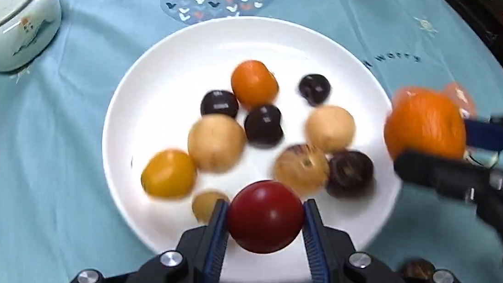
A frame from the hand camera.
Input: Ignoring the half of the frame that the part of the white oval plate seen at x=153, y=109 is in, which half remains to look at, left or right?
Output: Right.
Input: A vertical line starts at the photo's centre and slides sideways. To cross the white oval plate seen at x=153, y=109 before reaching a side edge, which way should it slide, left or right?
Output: Left.
